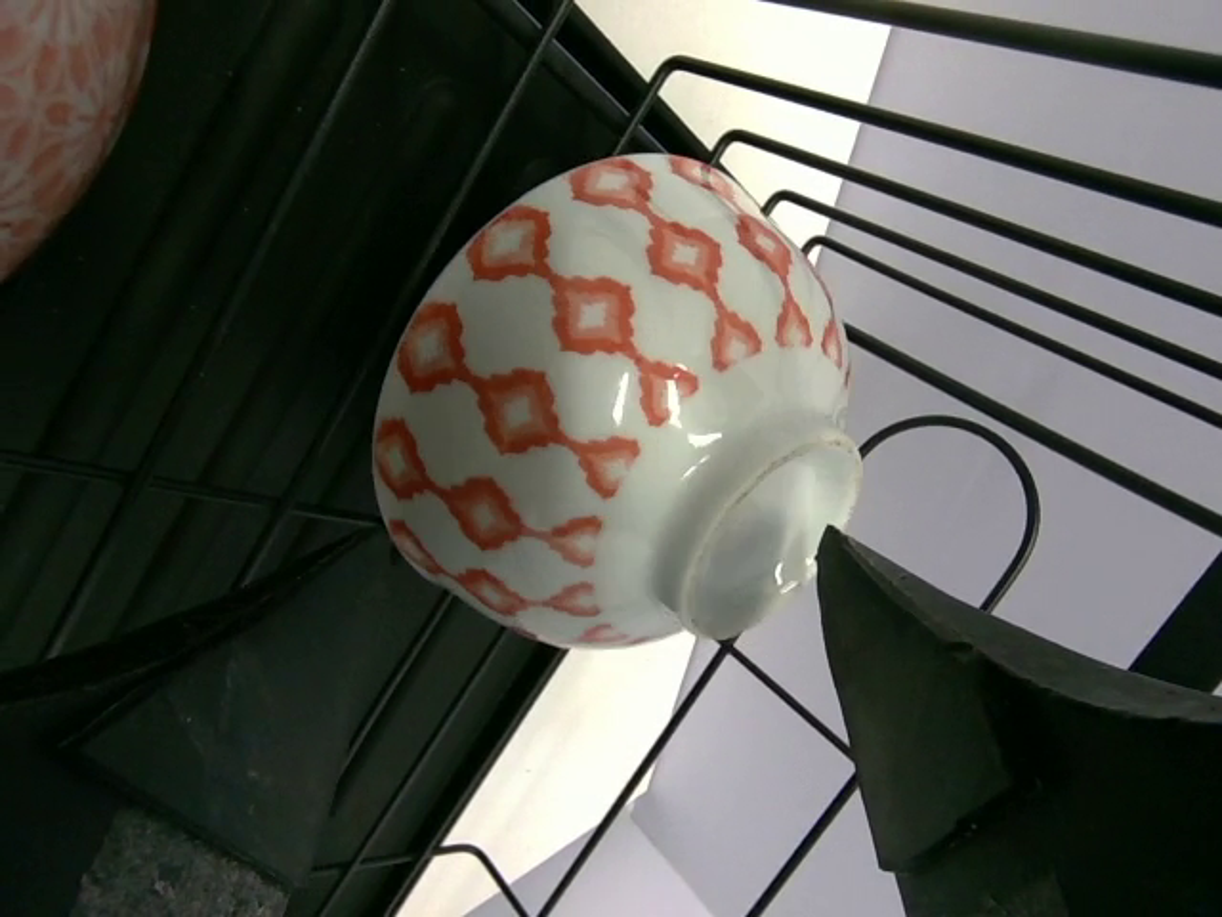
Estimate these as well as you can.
What's the red-patterned bowl at (617, 459)'s width? Give it in inches. About 3.7in
Distance of the red-patterned bowl at (617, 459) from the lens? Give it in inches. About 5.0in
